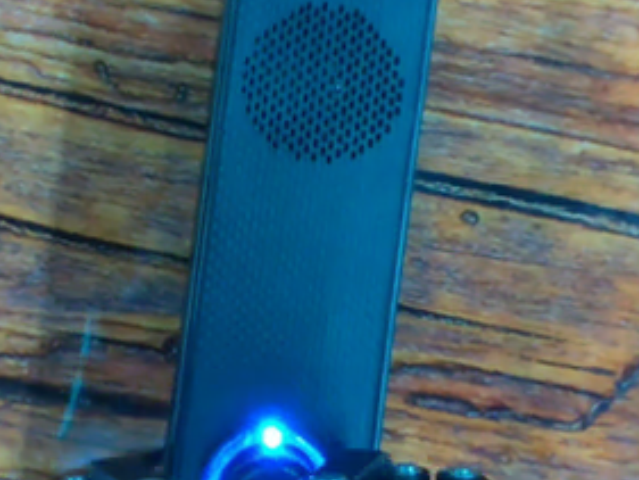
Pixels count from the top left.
Measured from the camera, the closer of the surface at [285, 212] and the surface at [69, 312] is the surface at [285, 212].
Between the surface at [223, 437] and the surface at [444, 299], the greater distance from the camera belongs to the surface at [444, 299].
The 3D distance between the surface at [223, 437] and the surface at [285, 212] comes to 0.065 meters.
From the viewpoint of this photo, the surface at [239, 71] is 0.278 meters away.
By my estimate, the surface at [89, 417] is 0.336 meters from the camera.
